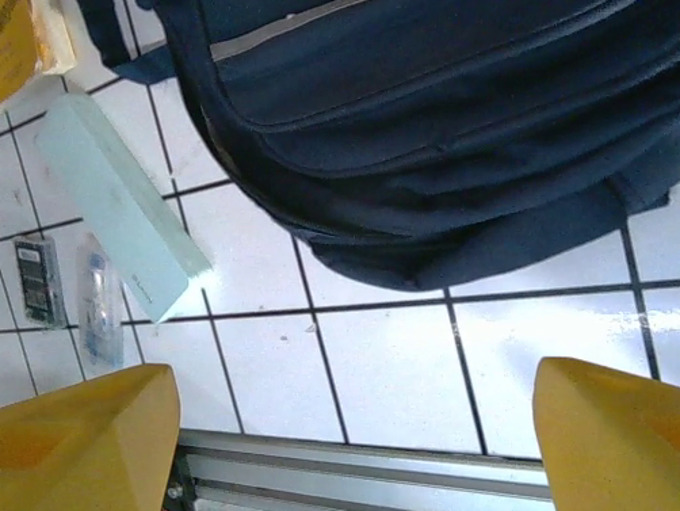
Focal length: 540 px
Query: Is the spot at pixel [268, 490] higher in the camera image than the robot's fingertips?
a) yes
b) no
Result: b) no
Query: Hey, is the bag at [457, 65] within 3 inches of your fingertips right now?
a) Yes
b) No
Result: b) No
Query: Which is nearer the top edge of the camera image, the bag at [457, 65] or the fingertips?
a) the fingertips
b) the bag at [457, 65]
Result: b) the bag at [457, 65]
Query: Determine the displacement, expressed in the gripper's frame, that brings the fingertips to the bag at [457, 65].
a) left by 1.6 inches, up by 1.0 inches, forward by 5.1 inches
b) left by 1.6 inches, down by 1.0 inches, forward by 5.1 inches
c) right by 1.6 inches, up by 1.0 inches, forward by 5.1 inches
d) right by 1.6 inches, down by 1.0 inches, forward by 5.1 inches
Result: c) right by 1.6 inches, up by 1.0 inches, forward by 5.1 inches
